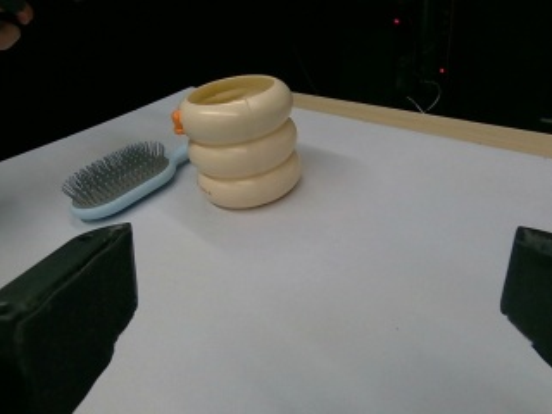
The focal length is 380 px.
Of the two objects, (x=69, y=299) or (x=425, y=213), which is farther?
(x=425, y=213)

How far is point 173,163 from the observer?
41.4cm

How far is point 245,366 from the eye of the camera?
0.215 metres

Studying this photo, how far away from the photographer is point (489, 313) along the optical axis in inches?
8.55

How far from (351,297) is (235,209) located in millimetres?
149

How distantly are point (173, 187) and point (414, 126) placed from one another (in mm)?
311

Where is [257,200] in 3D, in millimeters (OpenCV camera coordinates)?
(-16, -5, 337)

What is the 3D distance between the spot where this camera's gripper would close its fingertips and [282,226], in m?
0.206

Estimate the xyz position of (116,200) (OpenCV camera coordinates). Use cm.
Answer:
(-15.6, -0.6, 36.9)

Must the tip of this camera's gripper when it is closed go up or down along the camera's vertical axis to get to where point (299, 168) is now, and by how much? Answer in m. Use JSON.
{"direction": "up", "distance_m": 0.044}

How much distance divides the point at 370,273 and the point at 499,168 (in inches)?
7.07

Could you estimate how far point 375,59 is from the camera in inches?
55.59

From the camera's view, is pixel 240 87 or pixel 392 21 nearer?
pixel 240 87

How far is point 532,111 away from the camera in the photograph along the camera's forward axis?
49.36 inches

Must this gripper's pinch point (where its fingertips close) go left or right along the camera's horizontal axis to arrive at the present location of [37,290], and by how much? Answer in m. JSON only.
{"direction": "left", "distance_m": 0.049}

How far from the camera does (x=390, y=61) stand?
137.7 cm

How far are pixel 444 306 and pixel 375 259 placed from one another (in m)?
0.057

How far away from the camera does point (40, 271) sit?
68mm

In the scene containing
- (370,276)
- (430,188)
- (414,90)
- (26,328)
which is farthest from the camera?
(414,90)

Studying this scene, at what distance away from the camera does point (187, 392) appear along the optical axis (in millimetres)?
208

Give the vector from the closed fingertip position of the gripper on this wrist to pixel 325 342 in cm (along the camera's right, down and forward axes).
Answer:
(1.9, 7.3, 10.8)

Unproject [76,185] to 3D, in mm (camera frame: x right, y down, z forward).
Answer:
(-207, -23, 392)

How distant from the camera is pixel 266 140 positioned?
314 millimetres

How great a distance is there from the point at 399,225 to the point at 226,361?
16.7 cm

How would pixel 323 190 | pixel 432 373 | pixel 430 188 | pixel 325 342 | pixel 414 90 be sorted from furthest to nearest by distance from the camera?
pixel 414 90
pixel 323 190
pixel 430 188
pixel 325 342
pixel 432 373

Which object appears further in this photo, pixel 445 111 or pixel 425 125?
pixel 445 111

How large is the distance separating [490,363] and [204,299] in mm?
178
